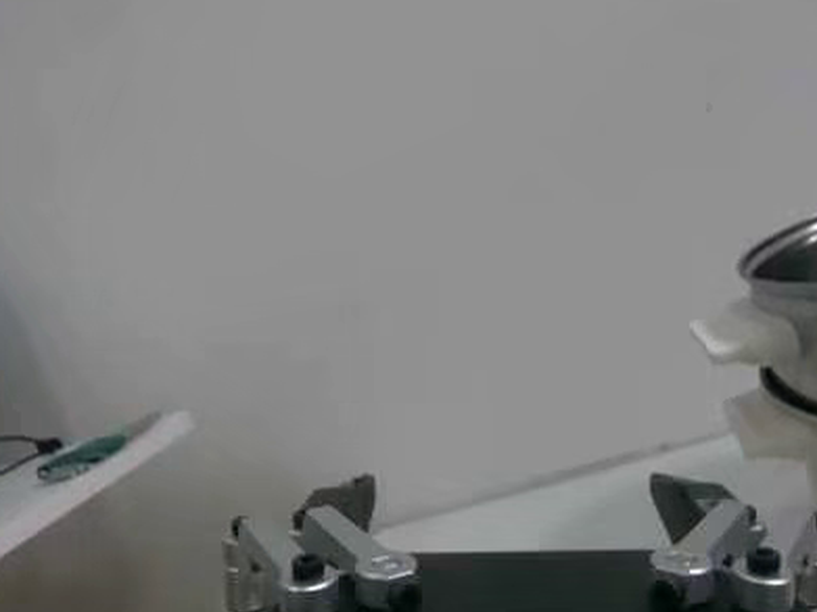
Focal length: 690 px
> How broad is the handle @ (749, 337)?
5.9 cm
